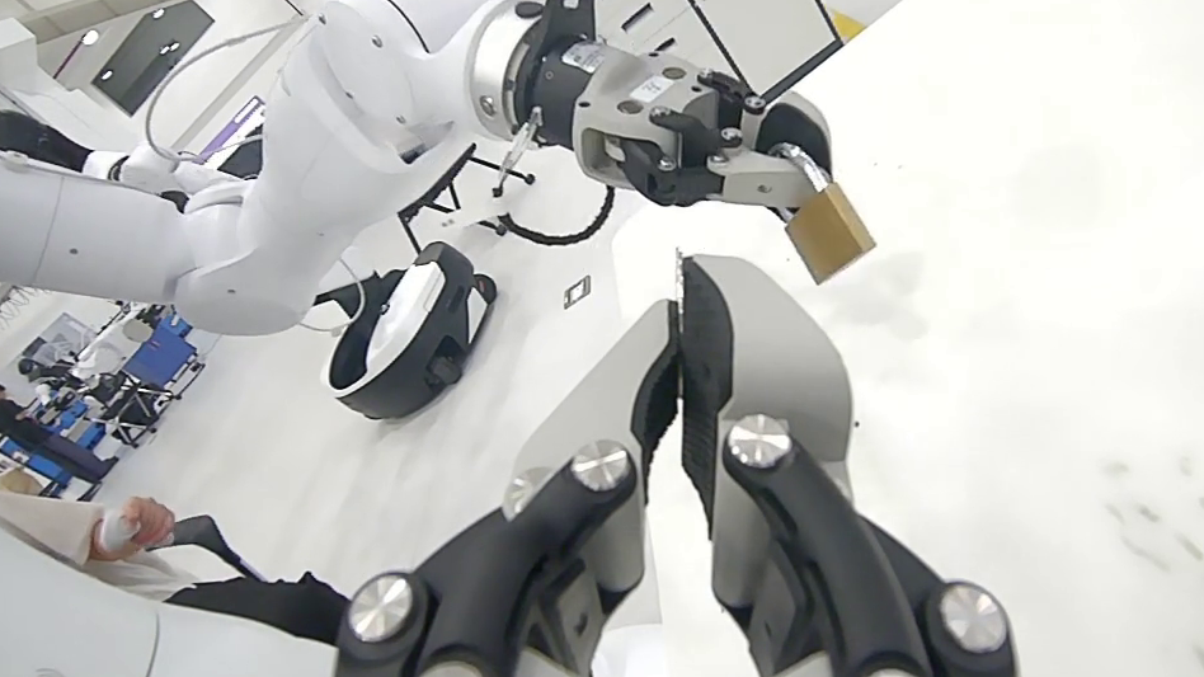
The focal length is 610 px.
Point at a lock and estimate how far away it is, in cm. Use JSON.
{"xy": [827, 229], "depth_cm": 27.2}
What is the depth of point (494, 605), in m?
0.067
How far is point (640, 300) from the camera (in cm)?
53.8
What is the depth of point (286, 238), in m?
0.417
